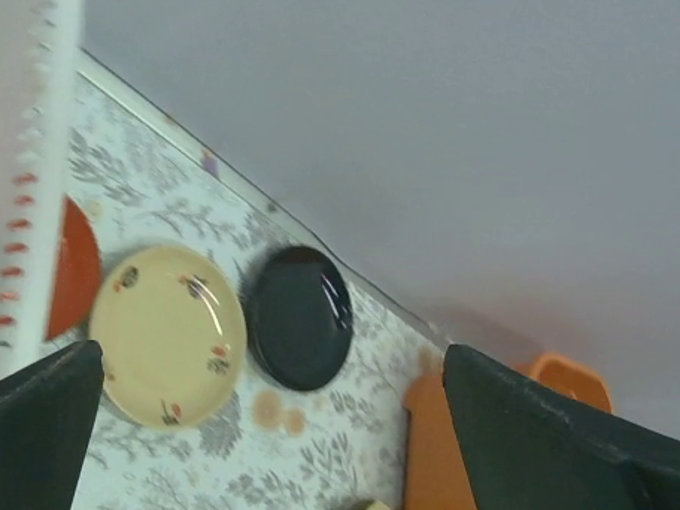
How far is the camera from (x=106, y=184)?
470mm

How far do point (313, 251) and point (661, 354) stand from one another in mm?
480

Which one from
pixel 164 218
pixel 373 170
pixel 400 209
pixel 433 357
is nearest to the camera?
pixel 164 218

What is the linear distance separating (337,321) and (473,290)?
0.609 ft

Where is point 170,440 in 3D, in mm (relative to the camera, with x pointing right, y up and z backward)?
(-142, -157, -474)

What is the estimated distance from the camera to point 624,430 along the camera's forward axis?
94 mm

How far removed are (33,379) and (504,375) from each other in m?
0.093

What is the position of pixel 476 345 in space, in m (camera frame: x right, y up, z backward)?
(0.198, -0.133, -0.875)

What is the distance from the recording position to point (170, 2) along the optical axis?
0.414 meters

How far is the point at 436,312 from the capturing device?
800 mm

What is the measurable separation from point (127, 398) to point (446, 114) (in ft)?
1.096

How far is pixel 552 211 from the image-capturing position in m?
0.559

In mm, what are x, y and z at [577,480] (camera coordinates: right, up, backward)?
(34, -33, -87)

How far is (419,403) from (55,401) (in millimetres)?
627

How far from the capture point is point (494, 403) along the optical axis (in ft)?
0.389

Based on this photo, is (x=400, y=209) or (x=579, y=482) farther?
(x=400, y=209)

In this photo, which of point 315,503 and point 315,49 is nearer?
point 315,49

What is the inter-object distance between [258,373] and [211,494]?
121mm

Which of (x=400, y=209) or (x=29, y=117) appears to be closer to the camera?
(x=29, y=117)

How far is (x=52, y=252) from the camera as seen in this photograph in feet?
0.856

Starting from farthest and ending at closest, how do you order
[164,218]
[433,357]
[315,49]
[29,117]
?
[433,357] > [164,218] > [315,49] > [29,117]

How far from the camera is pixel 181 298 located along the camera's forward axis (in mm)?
500

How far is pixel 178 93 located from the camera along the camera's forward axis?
49.9cm
